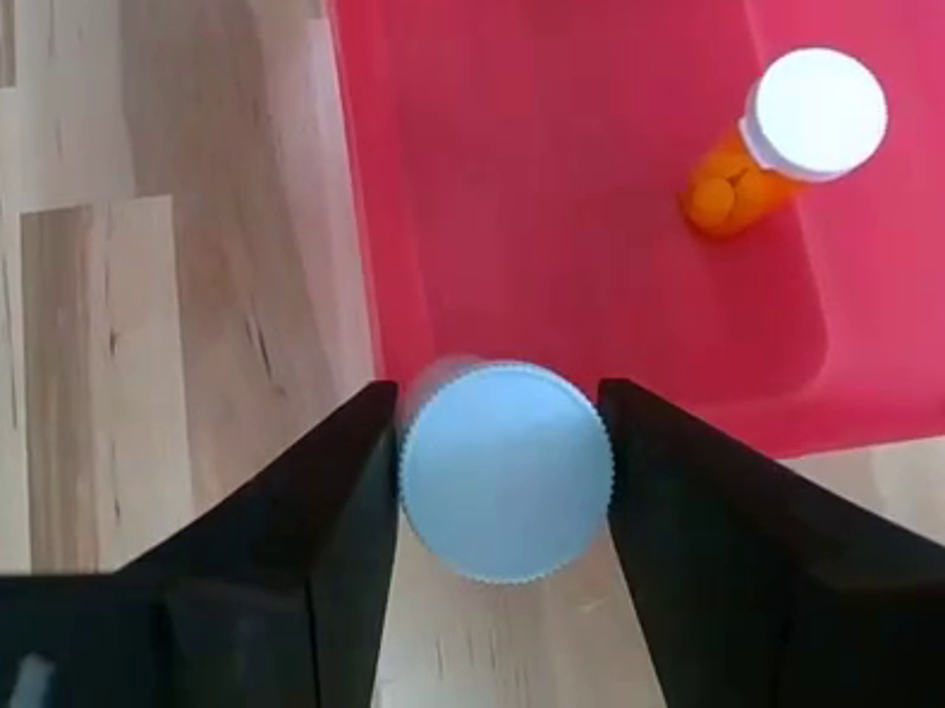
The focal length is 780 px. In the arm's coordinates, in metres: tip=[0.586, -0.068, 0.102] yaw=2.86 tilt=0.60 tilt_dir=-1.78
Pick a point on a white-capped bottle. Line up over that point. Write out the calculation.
White-capped bottle: at (508, 467)
Spot straight below the gripper: (510, 411)
Offset right in the picture ≈ -0.001 m
Offset up in the picture ≈ -0.008 m
Picture right, in the arm's axes = (cos(yaw), sin(yaw)) = (cos(2.86), sin(2.86)) = (-0.961, 0.278)
Picture up, in the arm's axes = (-sin(yaw), cos(yaw)) = (-0.278, -0.961)
Move = offset right × picture right + offset up × picture up = -0.001 × (-0.961, 0.278) + (-0.008) × (-0.278, -0.961) = (0.003, 0.007) m
Goal = tip + move = (0.586, -0.068) + (0.003, 0.007) = (0.589, -0.061) m
Length of the move = √(0.003² + 0.007²) = 0.008 m
Lined up before moving (within 0.02 m)? 0.008 < 0.02, so yes
